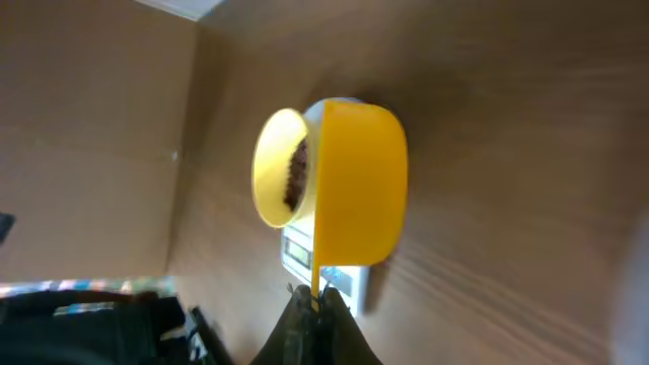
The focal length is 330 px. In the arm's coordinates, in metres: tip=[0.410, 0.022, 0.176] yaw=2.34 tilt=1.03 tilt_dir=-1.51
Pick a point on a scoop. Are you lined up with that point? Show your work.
Scoop: pixel (357, 183)
Spot straight below the gripper: (553, 266)
Offset right in the image ≈ 0.006 m, ignoring height (the point only appears left of the landing spot because of the viewpoint)
Offset up in the image ≈ 0.035 m
Image right, in the arm's axes = (cos(yaw), sin(yaw)) = (cos(2.34), sin(2.34)) = (-0.696, 0.718)
Image up, in the arm's axes = (-sin(yaw), cos(yaw)) = (-0.718, -0.696)
Move = offset right * image right + offset up * image up = 0.006 * (-0.696, 0.718) + 0.035 * (-0.718, -0.696) = (-0.029, -0.020) m
New position = tip + move = (0.410, 0.022) + (-0.029, -0.020) = (0.381, 0.002) m
Length of the move = sqrt((-0.029)^2 + (-0.020)^2) = 0.035 m
Lined up (within 0.02 m)? 0.035 >= 0.02, so no
